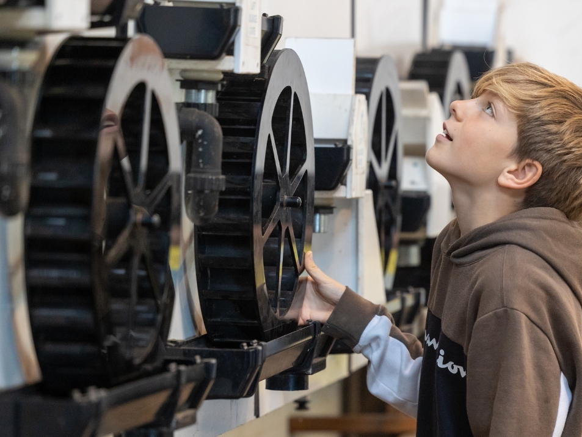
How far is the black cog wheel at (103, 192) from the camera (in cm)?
176.7
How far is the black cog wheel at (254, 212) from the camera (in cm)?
212.8
